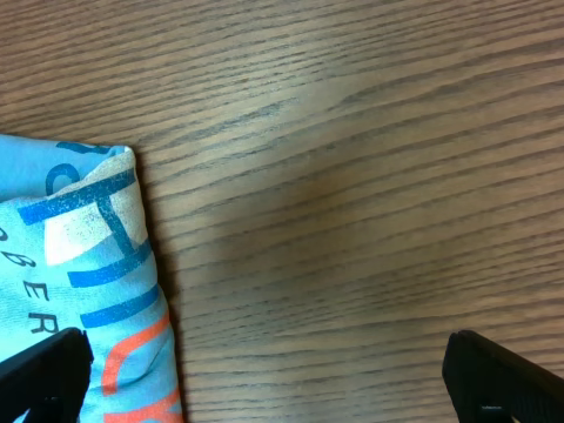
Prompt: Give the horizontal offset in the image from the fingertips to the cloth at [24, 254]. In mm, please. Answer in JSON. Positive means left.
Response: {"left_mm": 104}

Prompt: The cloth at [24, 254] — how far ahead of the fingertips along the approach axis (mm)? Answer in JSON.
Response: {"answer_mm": 67}

